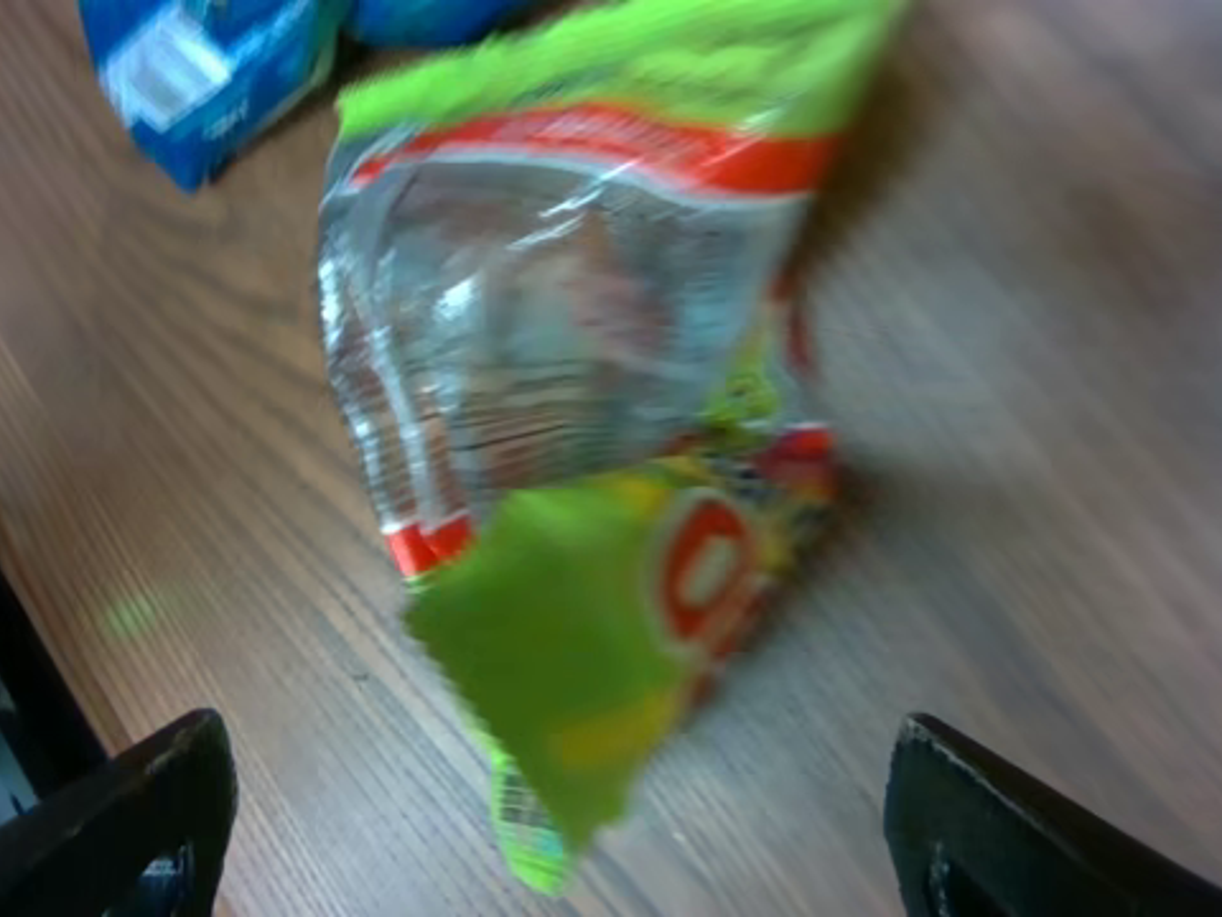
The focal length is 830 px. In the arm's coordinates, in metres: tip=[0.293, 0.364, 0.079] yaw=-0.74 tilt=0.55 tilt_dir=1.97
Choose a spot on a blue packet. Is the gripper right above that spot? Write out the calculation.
Blue packet: pixel (210, 64)
Spot straight below the gripper: (687, 625)
Offset right in the image ≈ -0.117 m
Offset up in the image ≈ 0.099 m
Image right, in the arm's axes = (cos(yaw), sin(yaw)) = (cos(-0.74), sin(-0.74)) = (0.738, -0.674)
Image up, in the arm's axes = (-sin(yaw), cos(yaw)) = (0.674, 0.738)
Move = offset right · image right + offset up · image up = -0.117 · (0.738, -0.674) + 0.099 · (0.674, 0.738) = (-0.020, 0.152) m
Target = tip + move = (0.293, 0.364) + (-0.020, 0.152) = (0.273, 0.516) m
Distance to move = √((-0.020)² + 0.152²) = 0.153 m
Lined up (within 0.02 m)? 0.153 ≥ 0.02, so no
